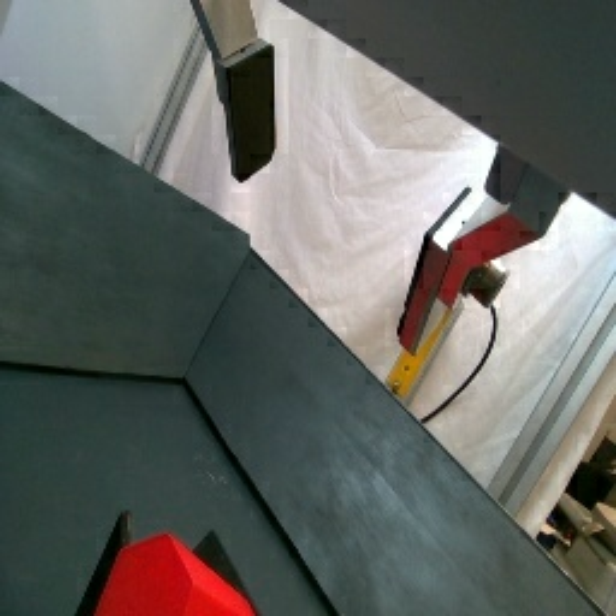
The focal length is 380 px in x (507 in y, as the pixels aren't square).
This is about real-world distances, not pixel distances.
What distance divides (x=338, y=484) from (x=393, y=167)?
0.428 m

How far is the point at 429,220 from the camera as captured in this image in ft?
2.035

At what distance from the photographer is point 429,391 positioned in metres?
0.586

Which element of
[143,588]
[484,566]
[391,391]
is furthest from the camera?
[391,391]

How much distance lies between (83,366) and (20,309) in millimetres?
73

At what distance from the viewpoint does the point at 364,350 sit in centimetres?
62.7

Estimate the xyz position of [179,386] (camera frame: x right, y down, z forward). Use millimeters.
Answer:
(-166, 77, 514)

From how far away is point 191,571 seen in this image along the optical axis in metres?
0.156

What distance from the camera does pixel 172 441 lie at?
422mm

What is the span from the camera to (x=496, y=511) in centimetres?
42.8

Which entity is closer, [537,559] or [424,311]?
[424,311]

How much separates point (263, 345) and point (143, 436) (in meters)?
0.199

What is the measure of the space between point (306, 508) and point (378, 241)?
36.5 cm

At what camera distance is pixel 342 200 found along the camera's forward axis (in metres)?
0.699

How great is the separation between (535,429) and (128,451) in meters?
0.485

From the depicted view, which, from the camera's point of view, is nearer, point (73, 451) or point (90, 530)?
point (90, 530)

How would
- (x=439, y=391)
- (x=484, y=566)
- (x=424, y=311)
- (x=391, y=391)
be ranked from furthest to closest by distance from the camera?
(x=439, y=391) > (x=391, y=391) > (x=484, y=566) > (x=424, y=311)

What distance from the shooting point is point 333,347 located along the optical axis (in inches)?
21.67

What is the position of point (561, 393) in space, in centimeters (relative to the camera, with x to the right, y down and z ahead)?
(33.2, 7.9, 47.5)

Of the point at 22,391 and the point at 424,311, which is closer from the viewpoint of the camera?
the point at 424,311

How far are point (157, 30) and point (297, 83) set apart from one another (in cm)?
41.5

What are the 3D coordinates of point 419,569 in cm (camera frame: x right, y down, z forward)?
(12.6, 20.4, 39.4)

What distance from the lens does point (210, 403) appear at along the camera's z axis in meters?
0.499
